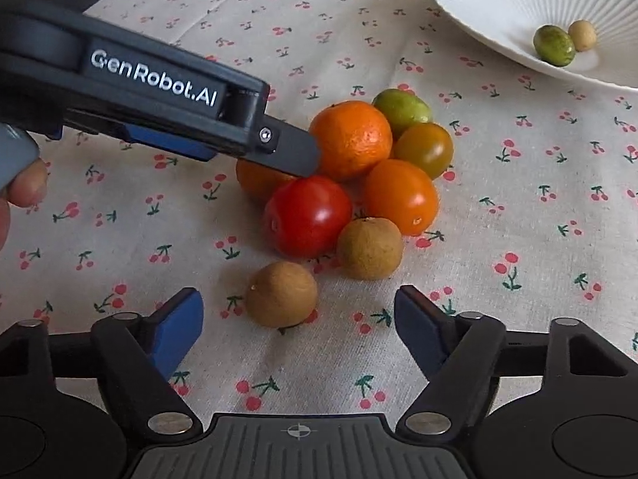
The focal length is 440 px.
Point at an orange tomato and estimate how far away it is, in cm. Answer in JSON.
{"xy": [399, 195], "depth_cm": 18.9}
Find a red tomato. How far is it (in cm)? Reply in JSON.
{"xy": [306, 214], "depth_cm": 18.3}
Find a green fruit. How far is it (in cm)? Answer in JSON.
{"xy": [553, 44], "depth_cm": 26.0}
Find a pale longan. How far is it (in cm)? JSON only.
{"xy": [582, 34], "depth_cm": 27.2}
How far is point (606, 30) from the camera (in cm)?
28.6
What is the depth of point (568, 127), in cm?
23.8
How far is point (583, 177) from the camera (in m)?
0.209
